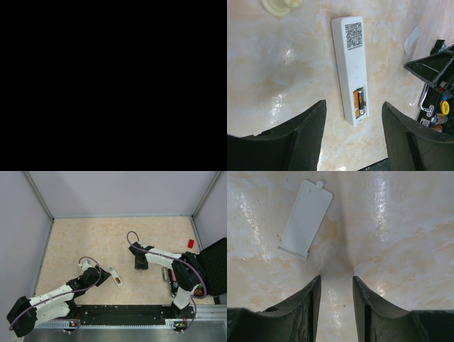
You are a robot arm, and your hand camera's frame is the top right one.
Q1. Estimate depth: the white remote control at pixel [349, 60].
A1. Estimated at 18.4 cm.

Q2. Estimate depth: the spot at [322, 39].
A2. Estimated at 17.8 cm.

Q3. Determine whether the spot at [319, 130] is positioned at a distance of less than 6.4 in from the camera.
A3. yes

